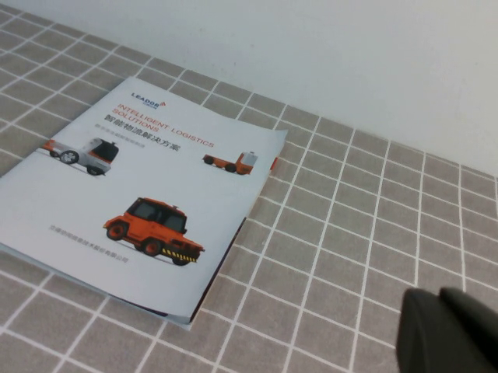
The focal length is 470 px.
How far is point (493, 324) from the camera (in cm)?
9.5
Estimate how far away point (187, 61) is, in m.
0.65
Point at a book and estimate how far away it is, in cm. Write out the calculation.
Location: (132, 202)
Endpoints: (42, 145), (238, 230)
Apparent span = √((238 - 42)² + (230 - 145)²) = 214 px
Actual span ≈ 20.9 cm
Distance = focal length · actual span / apparent span = 470 · 20.9 / 214 = 45.9 cm
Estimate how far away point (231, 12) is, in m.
0.58
